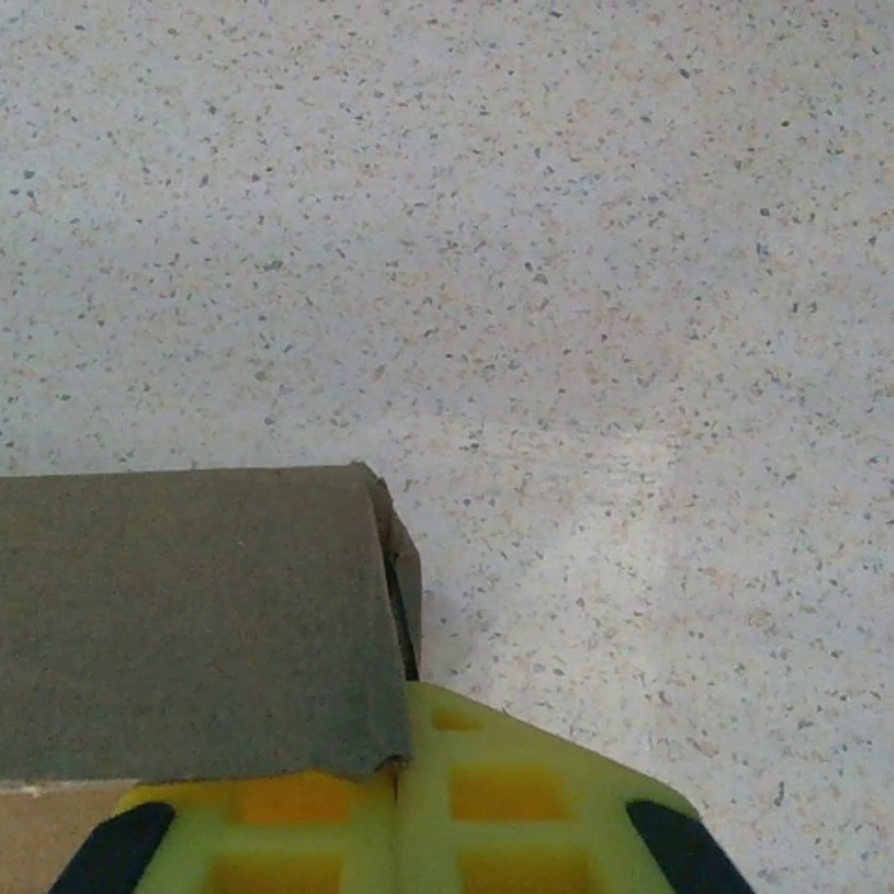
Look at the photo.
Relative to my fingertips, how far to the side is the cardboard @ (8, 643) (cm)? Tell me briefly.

The TCP must translate sideways to align with the cardboard @ (8, 643), by 4.8 centimetres left.

